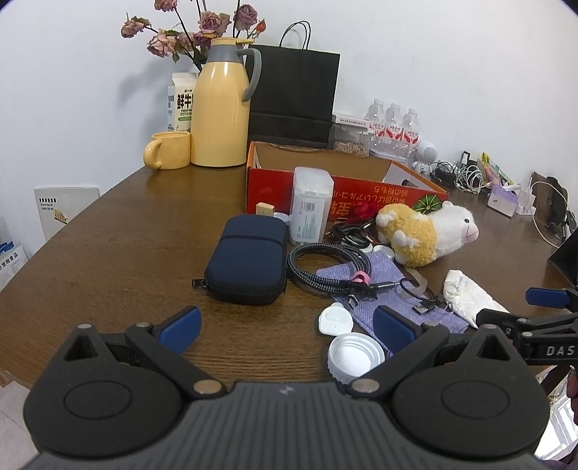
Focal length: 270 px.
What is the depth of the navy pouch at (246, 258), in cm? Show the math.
True span ~ 7.1 cm
Endpoints: (211, 257), (286, 260)
Apparent span = sqrt((286 - 211)**2 + (260 - 257)**2) = 75 px
Distance = focal length * true span / apparent span = 270 * 7.1 / 75 = 25.6 cm
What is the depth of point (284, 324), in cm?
21.7
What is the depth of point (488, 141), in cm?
81.9
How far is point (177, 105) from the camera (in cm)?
58.1
